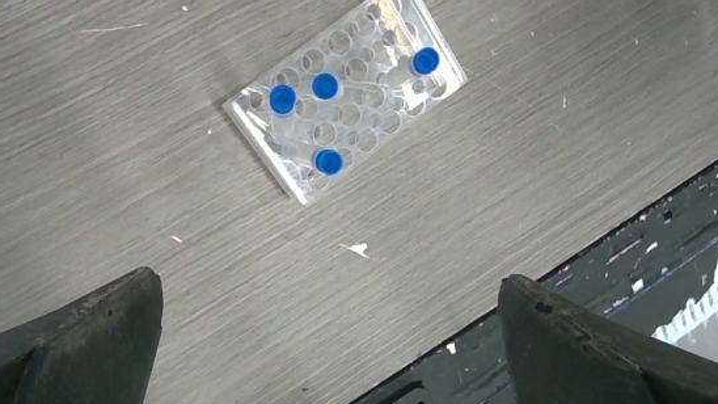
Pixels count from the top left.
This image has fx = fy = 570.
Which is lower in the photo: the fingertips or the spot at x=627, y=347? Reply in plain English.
In the photo, the spot at x=627, y=347 appears lower than the fingertips.
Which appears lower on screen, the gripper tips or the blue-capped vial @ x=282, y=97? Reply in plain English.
In the frame, the gripper tips appear lower than the blue-capped vial @ x=282, y=97.
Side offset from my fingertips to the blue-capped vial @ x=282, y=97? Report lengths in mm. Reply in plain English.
Approximately 25 millimeters left.
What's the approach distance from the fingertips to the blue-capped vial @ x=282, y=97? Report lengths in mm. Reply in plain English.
140 millimeters in the pointing direction.
